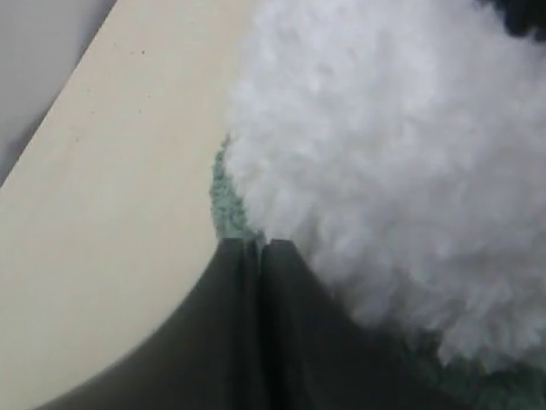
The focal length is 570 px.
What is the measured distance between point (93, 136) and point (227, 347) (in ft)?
1.15

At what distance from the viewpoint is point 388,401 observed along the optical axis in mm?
65

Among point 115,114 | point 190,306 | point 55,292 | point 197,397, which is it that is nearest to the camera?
point 197,397

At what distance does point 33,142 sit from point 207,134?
147 millimetres

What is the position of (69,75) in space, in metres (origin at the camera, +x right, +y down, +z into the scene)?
(-0.162, -0.103, 0.453)

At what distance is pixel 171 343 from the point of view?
0.08 meters

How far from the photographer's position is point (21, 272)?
14.20 inches

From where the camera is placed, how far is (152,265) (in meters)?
0.33

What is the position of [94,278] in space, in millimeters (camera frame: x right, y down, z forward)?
(-103, 42, 338)

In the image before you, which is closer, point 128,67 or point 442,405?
point 442,405

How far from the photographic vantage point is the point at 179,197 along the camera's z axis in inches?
13.53

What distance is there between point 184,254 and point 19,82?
0.20 m

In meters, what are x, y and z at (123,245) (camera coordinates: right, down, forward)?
(-0.088, 0.024, 0.342)

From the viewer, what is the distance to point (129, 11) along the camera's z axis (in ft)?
1.51

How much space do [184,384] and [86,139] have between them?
0.36 meters

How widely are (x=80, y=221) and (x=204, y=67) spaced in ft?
0.43

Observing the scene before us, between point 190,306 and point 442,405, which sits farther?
point 190,306

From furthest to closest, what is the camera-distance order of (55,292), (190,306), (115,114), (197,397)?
(115,114) → (55,292) → (190,306) → (197,397)

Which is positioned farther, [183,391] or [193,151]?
[193,151]

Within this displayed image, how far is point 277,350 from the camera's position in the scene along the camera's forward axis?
8.8 cm

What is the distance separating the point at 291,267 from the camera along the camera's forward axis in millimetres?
104

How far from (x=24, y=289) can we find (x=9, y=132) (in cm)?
12.3

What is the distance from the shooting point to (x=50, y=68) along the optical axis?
43.5 cm
